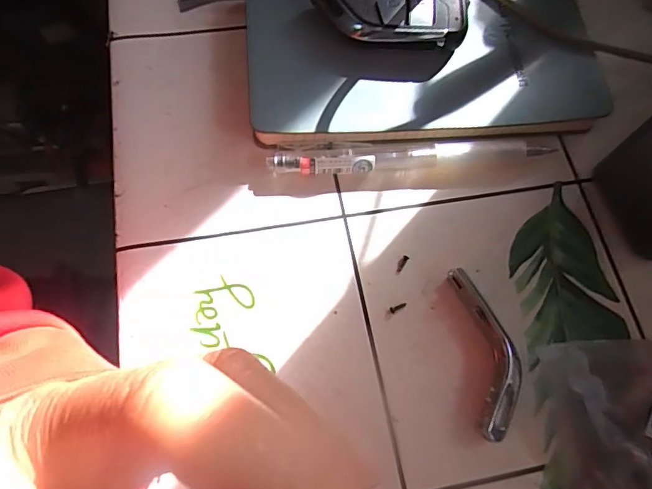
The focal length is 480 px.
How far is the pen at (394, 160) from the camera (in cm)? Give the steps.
Edges: (267, 165), (556, 149)
Real size across the line of sight ≈ 14.0 cm
Size in pixels = √((556 − 267)² + (165 − 149)²) = 289 px
Depth = focal length × real size / size in pixels = 480 × 14.0 / 289 = 23.3 cm
